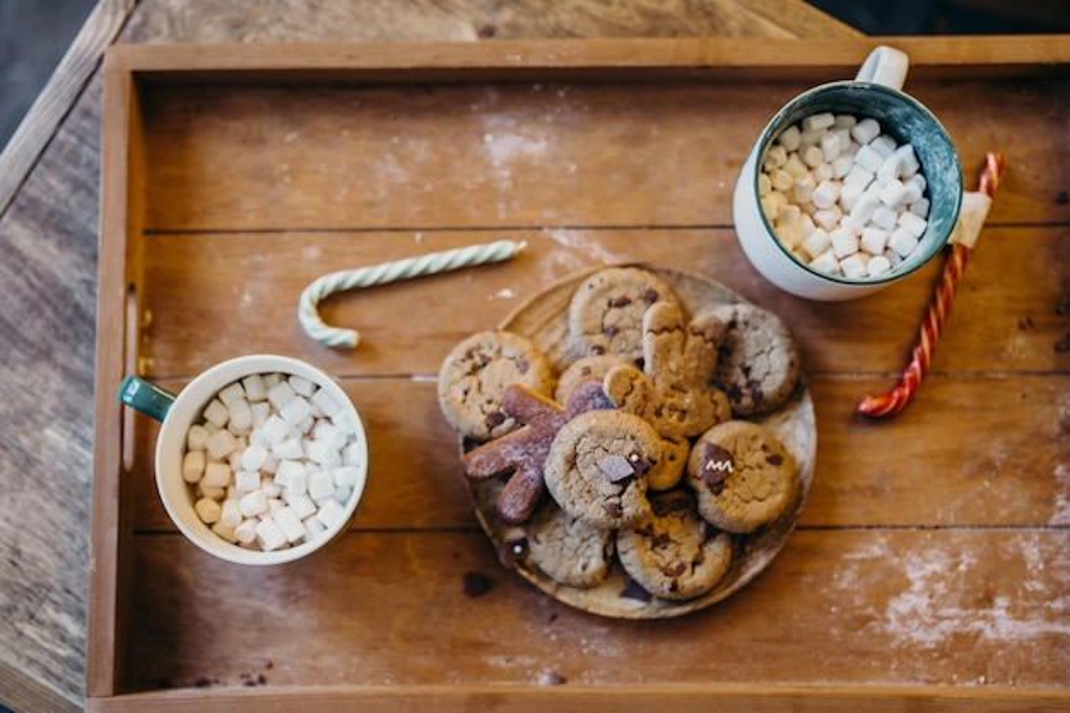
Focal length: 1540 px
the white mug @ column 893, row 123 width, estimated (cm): 9.3
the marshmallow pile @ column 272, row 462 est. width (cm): 7.8
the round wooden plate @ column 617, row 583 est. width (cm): 15.9
